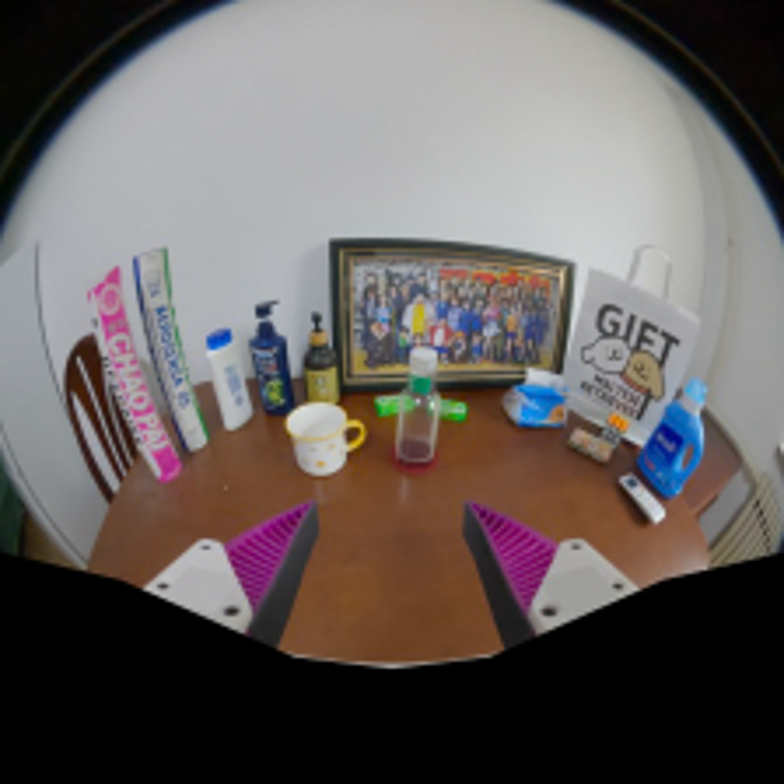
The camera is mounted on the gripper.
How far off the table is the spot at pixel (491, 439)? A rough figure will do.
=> Approx. 0.00 m
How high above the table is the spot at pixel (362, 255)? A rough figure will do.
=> Approx. 0.30 m
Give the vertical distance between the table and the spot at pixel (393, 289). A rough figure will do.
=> Approx. 0.23 m
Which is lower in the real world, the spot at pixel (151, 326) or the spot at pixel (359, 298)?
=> The spot at pixel (359, 298)
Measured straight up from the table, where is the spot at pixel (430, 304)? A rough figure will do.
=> Approx. 0.20 m
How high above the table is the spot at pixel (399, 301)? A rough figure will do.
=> Approx. 0.20 m
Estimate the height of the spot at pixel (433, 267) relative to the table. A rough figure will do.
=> Approx. 0.28 m
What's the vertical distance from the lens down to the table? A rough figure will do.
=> Approx. 0.38 m
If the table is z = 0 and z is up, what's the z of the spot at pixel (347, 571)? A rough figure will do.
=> Approx. 0.00 m
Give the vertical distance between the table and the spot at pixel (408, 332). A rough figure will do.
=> Approx. 0.14 m
